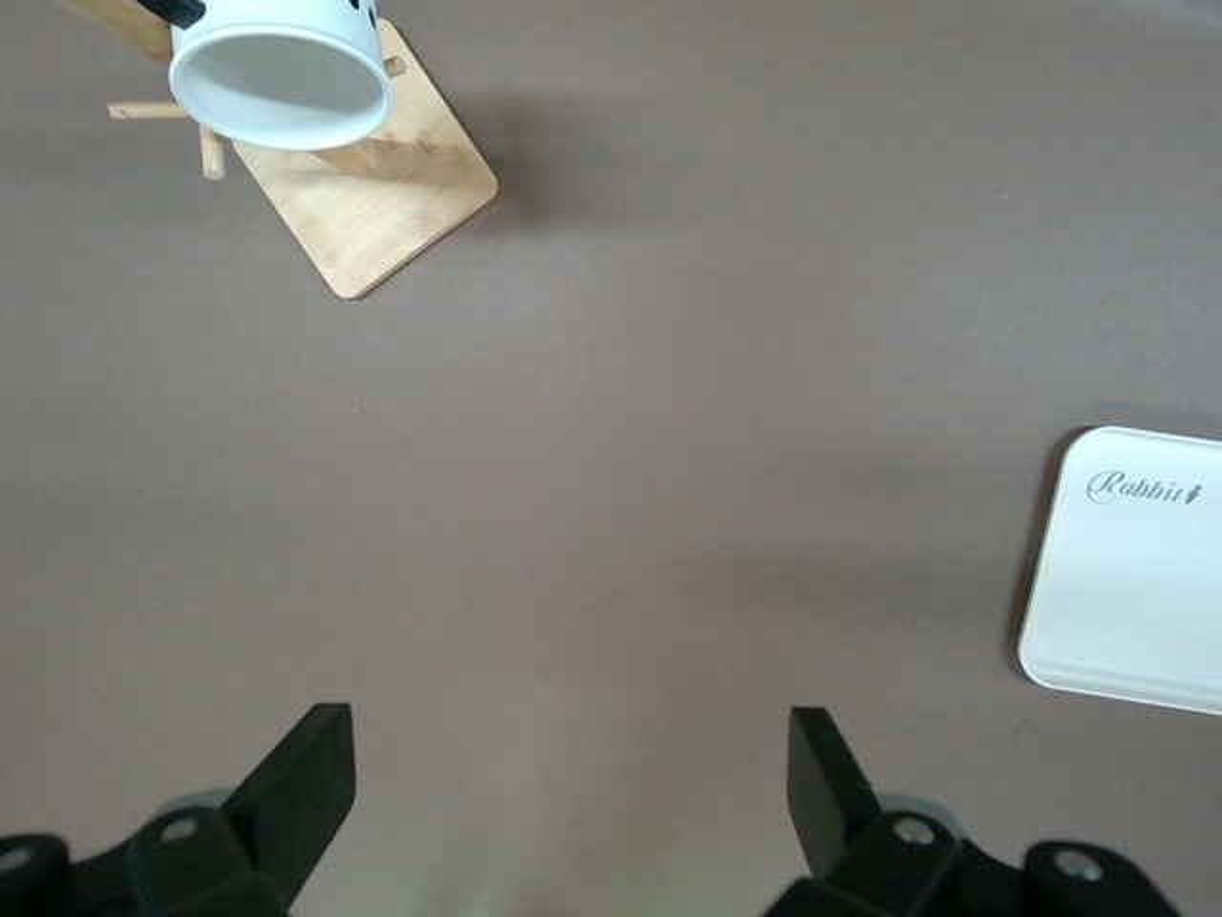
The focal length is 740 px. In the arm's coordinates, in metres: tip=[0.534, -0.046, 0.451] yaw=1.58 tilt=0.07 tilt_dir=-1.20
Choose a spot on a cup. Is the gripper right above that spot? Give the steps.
Cup: pixel (277, 79)
Where the gripper would land: (639, 480)
Gap right in the picture: about -0.169 m
Gap up in the picture: about 0.236 m
Picture right, in the arm's axes = (cos(yaw), sin(yaw)) = (cos(1.58), sin(1.58)) = (-0.009, 1.000)
Picture up, in the arm's axes = (-sin(yaw), cos(yaw)) = (-1.000, -0.009)
Move = gap right * picture right + gap up * picture up = -0.169 * (-0.009, 1.000) + 0.236 * (-1.000, -0.009) = (-0.234, -0.171) m
New position = tip + move = (0.534, -0.046) + (-0.234, -0.171) = (0.300, -0.217) m
Distance to move = sqrt((-0.234)^2 + (-0.171)^2) = 0.290 m
Lined up (within 0.02 m)? 0.290 >= 0.02, so no
